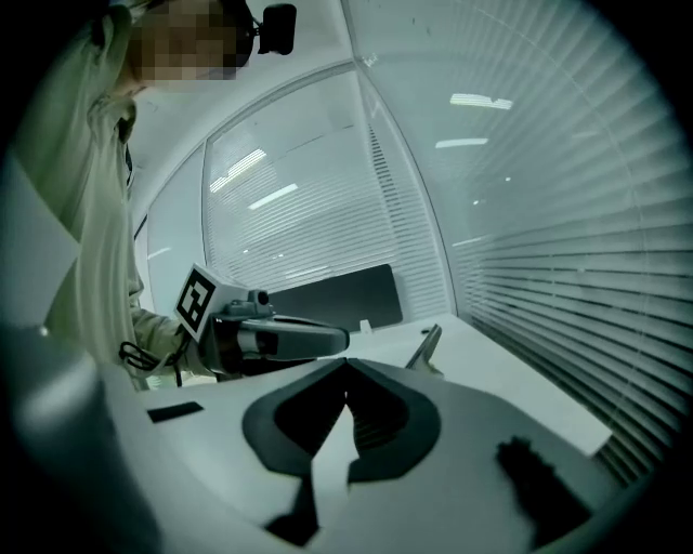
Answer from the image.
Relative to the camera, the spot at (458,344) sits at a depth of 14 in.
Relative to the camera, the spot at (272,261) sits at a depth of 29 in.
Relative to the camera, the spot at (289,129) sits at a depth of 28 in.
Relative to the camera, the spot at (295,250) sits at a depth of 28 in.
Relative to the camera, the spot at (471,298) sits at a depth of 20 in.
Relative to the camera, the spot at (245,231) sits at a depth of 31 in.
